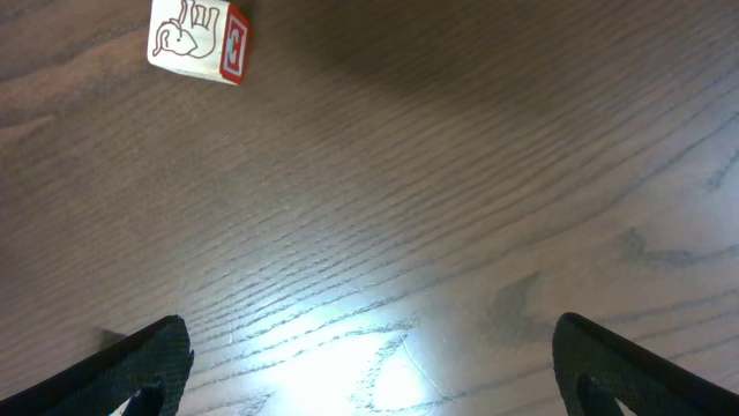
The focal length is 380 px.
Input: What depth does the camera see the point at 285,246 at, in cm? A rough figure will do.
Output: 20 cm
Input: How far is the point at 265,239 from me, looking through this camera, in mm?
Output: 195 mm
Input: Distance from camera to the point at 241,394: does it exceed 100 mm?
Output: yes
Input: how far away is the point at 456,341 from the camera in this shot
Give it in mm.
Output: 206 mm
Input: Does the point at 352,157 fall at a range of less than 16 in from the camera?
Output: yes
